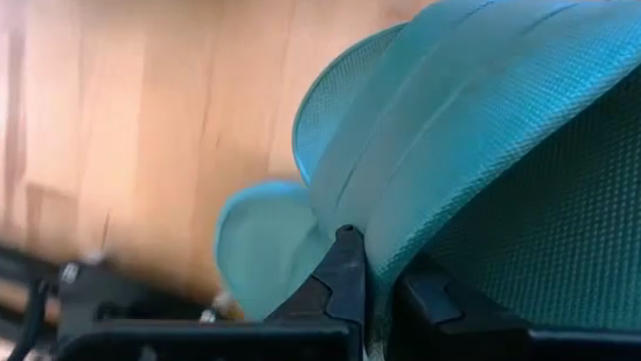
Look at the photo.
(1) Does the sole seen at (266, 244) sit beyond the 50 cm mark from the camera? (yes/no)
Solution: No
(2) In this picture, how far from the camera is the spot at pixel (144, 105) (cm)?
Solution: 24.2 cm
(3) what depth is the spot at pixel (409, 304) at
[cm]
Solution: 6.4 cm
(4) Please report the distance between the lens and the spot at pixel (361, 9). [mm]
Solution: 196 mm
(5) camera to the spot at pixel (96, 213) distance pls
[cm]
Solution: 26.9 cm
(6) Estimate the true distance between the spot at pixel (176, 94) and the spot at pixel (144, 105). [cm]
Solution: 2.6 cm
